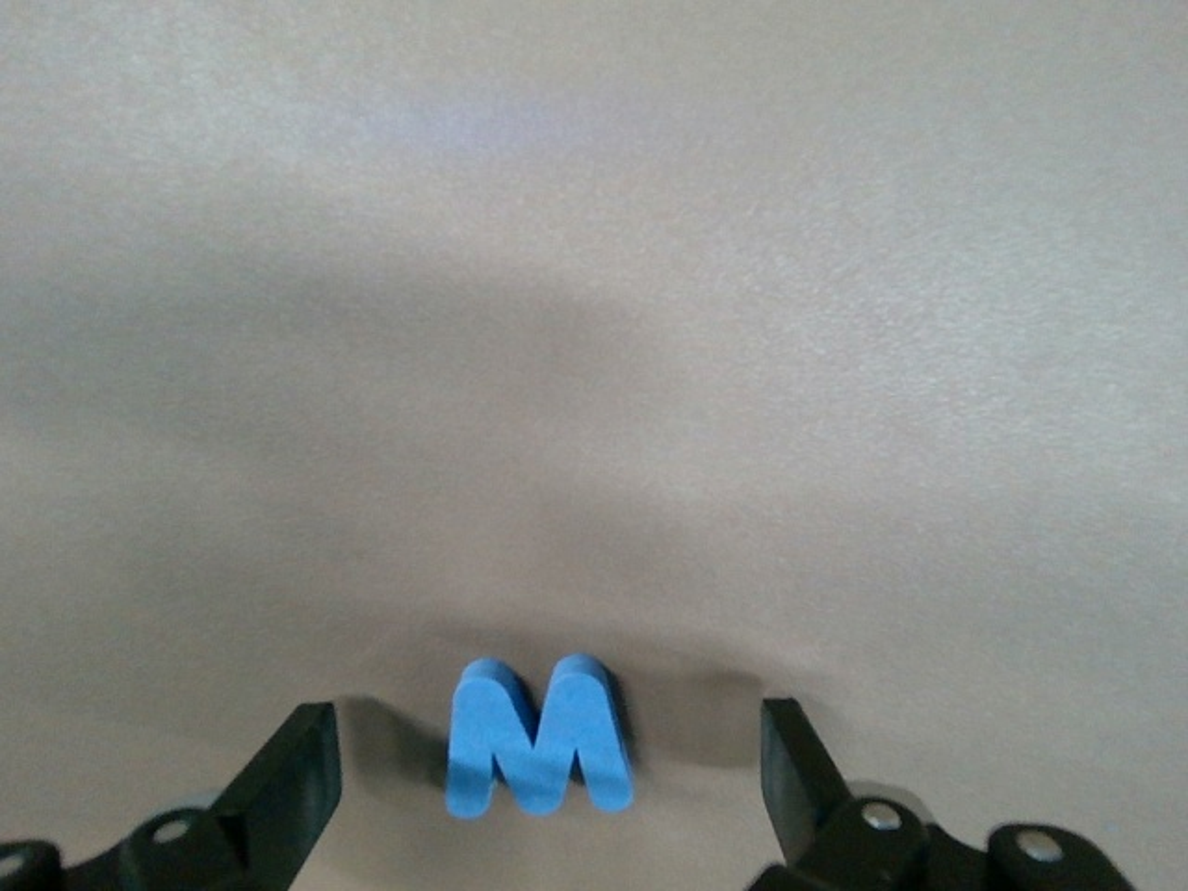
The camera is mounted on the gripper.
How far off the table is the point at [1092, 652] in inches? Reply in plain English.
The point at [1092, 652] is 0.0 in above the table.

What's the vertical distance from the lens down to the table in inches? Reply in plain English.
The lens's height over the table is 5.6 in.

